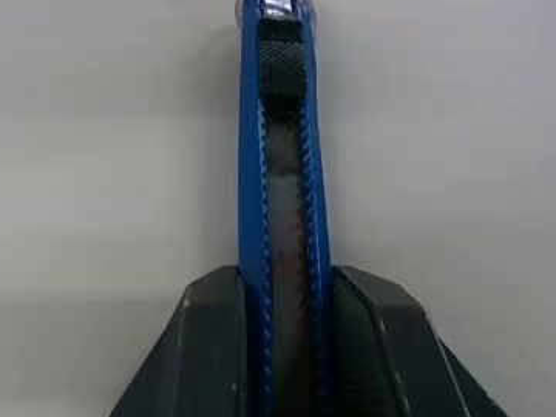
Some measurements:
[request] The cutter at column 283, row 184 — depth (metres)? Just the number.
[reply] 0.101
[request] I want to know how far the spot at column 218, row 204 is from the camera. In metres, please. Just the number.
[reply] 0.110
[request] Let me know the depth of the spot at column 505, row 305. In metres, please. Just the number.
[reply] 0.104
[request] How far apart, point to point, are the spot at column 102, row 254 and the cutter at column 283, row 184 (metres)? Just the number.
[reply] 0.034
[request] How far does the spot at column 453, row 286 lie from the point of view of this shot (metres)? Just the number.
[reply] 0.105
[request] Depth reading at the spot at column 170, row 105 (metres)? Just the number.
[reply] 0.121
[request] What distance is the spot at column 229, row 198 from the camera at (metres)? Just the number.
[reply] 0.111
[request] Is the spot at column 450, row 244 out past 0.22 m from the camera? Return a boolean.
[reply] false
